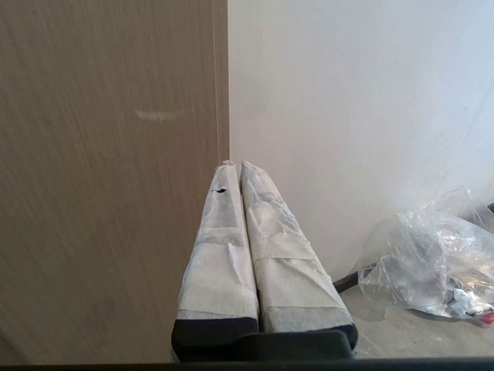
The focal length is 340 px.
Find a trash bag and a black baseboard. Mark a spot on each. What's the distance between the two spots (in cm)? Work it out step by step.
Trash bag: at (436, 249), depth ~ 70.1 cm
Black baseboard: at (347, 282), depth ~ 88.6 cm
Gap across the image ~ 16.5 cm
Depth gap = 88.6 - 70.1 = 18.5 cm
Straight-line distance = sqrt(gap across the image**2 + depth gap**2) = sqrt(16.5**2 + 18.5**2) = 24.8 cm
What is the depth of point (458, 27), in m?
0.52
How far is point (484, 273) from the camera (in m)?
0.79
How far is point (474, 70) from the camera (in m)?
0.60
